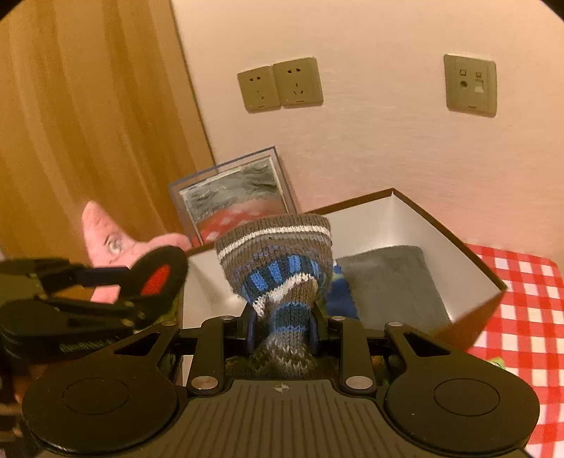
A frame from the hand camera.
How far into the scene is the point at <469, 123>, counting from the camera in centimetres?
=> 29.5
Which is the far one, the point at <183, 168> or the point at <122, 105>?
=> point at <183, 168>
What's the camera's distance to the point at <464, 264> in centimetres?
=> 25.9
